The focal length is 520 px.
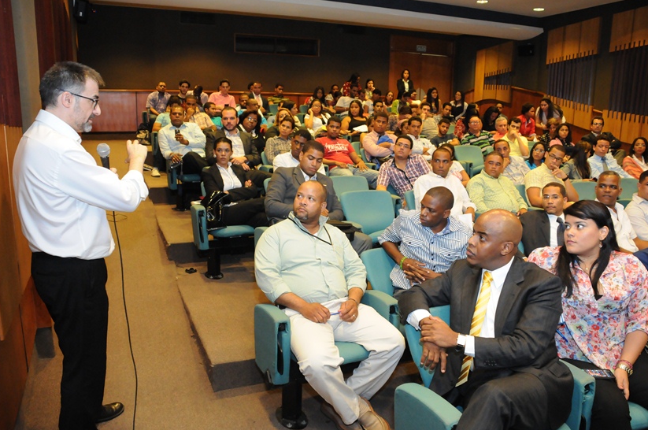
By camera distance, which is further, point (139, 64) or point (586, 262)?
point (139, 64)

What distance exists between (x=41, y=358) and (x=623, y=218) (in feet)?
13.8

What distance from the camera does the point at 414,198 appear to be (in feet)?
14.8

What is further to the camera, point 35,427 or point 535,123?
point 535,123

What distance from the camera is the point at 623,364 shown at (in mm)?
2163

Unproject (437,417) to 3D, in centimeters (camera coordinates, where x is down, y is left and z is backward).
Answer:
(64, -36, -164)

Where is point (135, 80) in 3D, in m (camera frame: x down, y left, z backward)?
(-2.99, 4.19, -11.65)

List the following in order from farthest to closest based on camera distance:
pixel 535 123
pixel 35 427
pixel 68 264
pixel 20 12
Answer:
pixel 535 123 > pixel 20 12 > pixel 35 427 > pixel 68 264

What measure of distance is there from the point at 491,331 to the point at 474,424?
1.44 ft

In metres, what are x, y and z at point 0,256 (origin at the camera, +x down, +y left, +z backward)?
(0.16, 1.25, -2.02)

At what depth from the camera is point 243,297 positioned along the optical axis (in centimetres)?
380

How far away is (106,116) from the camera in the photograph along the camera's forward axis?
10.3 metres

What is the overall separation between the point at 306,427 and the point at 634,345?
1.53 metres

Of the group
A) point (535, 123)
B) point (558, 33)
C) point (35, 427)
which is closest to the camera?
point (35, 427)

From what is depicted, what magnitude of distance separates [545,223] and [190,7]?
7652mm

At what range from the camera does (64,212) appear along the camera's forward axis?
2029 millimetres

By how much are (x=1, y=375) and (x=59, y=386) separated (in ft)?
1.98

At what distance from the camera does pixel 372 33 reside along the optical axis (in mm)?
13918

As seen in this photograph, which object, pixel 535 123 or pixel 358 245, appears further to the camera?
pixel 535 123

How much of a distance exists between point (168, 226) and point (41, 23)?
2.00 meters

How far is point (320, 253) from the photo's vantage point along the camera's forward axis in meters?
2.76

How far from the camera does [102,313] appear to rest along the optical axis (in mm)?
2239

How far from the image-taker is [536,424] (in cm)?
180
